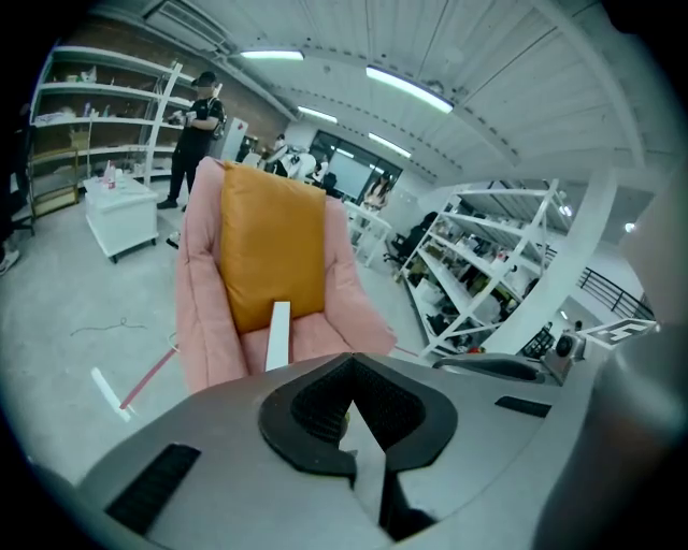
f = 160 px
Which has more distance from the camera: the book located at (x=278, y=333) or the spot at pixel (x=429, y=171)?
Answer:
the spot at pixel (x=429, y=171)
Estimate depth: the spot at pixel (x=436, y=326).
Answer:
~144.7 cm
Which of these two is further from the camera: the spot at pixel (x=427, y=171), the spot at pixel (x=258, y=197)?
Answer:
the spot at pixel (x=427, y=171)
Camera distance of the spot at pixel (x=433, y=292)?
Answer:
~201.2 cm
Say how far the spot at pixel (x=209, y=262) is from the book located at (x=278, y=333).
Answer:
~25.4 cm
